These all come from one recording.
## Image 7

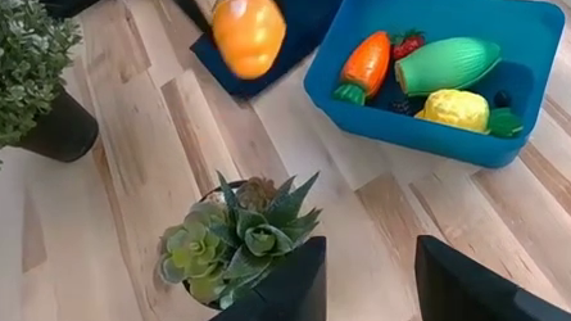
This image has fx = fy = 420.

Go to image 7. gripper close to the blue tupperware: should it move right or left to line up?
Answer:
right
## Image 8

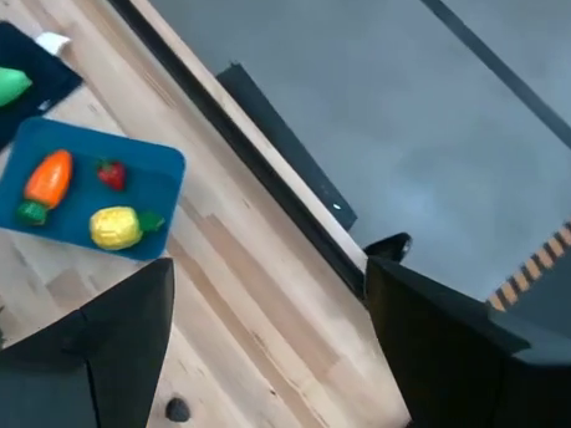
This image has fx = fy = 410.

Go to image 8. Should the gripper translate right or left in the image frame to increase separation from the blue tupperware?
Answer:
right
